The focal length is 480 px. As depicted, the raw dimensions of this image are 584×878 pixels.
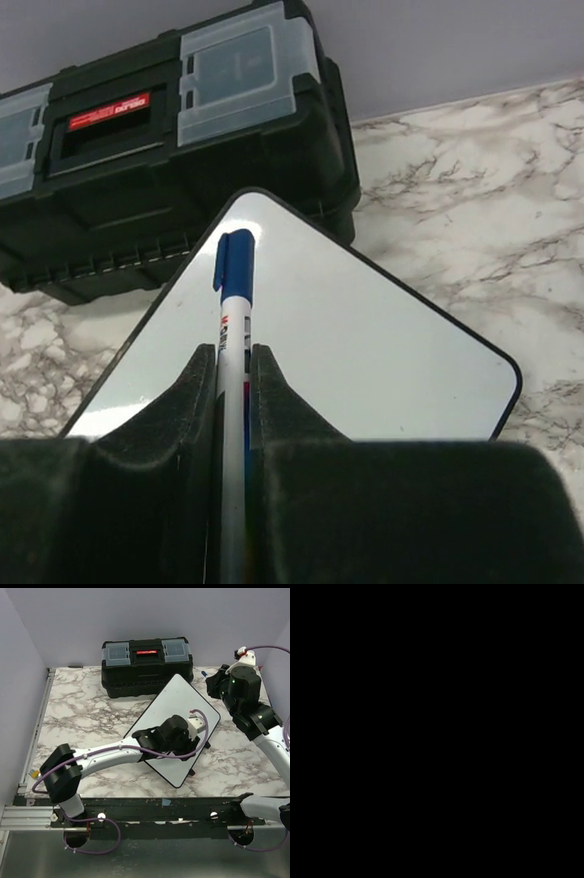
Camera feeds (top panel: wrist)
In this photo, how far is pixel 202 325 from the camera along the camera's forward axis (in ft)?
1.247

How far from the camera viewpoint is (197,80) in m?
0.423

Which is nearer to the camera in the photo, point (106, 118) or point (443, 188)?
point (106, 118)

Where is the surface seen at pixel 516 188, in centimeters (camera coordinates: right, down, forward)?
(24.0, -11.0, 52.9)

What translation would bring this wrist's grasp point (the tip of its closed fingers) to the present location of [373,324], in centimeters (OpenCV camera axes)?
(8.1, 0.5, 23.3)

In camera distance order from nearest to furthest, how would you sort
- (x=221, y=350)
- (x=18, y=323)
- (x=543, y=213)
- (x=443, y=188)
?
(x=221, y=350), (x=543, y=213), (x=443, y=188), (x=18, y=323)

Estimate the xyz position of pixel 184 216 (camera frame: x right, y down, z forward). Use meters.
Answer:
(-0.102, -0.072, 0.447)

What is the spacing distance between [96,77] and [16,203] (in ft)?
0.499

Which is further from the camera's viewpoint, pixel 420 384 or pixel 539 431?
pixel 539 431

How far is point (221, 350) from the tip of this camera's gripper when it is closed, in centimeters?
1.2

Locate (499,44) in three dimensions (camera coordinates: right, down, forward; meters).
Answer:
(0.226, -0.271, 0.535)

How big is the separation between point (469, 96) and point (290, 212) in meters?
0.342

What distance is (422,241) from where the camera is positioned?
1.745 ft

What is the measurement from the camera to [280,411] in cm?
9.1

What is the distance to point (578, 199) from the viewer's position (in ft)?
1.663

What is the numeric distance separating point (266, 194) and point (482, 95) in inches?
13.82

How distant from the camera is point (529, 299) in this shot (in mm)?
479

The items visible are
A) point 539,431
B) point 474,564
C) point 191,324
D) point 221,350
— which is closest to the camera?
point 474,564

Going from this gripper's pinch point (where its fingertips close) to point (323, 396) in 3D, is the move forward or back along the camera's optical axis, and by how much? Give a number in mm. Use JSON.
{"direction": "forward", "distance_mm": 233}

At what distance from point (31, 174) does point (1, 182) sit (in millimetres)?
36

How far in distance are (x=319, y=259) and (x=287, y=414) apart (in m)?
0.296

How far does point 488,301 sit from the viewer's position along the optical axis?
1.601 ft

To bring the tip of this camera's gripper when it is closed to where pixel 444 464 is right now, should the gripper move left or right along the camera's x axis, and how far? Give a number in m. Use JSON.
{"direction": "right", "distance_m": 0.028}

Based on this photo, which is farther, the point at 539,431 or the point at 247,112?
the point at 539,431

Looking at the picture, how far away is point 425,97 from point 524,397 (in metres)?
0.370

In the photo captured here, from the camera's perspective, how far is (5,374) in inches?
23.83

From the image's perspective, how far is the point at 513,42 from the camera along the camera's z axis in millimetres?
533
